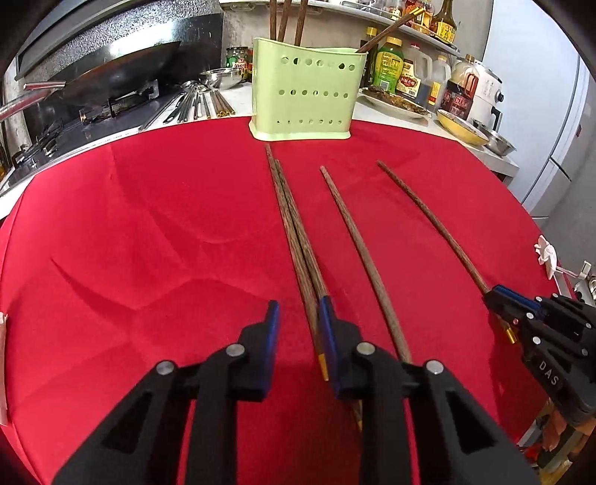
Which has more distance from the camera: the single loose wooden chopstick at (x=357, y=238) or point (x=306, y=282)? the single loose wooden chopstick at (x=357, y=238)
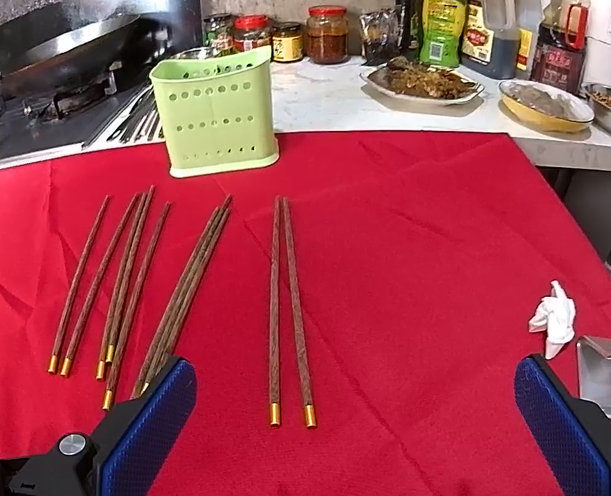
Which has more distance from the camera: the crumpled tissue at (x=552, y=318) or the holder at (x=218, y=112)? the holder
